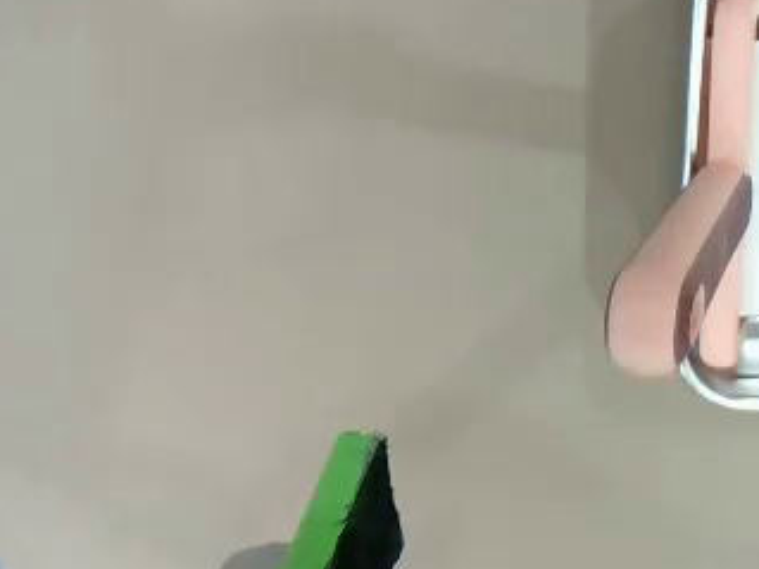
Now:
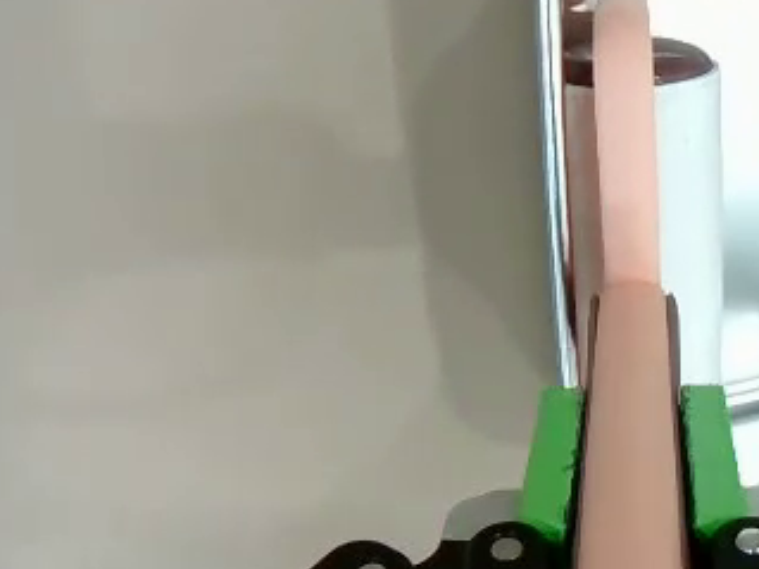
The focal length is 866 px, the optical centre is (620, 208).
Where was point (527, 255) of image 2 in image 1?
[661, 173]
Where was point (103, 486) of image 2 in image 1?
[299, 315]
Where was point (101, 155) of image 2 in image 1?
[363, 53]
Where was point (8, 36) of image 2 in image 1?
out of view
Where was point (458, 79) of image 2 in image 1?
[629, 36]
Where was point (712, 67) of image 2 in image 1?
out of view
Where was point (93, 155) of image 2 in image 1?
[357, 52]
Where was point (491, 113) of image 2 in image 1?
[650, 63]
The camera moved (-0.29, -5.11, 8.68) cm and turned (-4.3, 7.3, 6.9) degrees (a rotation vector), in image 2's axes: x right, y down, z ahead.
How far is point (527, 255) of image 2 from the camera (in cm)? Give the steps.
In image 1: (661, 173)
Lens distortion: small
Without the rotation = (661, 173) rotated by (4.3, -7.3, -6.9) degrees = (542, 109)
Parallax in y = 109 - 255 = -146 px
Pixels from centre = 109 - 208 = -99 px
Depth = (focal length * move down - pixels from centre * move ahead) / parallax = (866 * (-5.11) - (-99) * 8.68) / (-146) = (-4425.26 - (-859.32)) / (-146) = -3565.94 / (-146) = 24.4 cm
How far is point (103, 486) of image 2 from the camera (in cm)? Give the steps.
In image 1: (299, 315)
Lens distortion: too large to triangulate
Depth by eye ≈ 23.1 cm
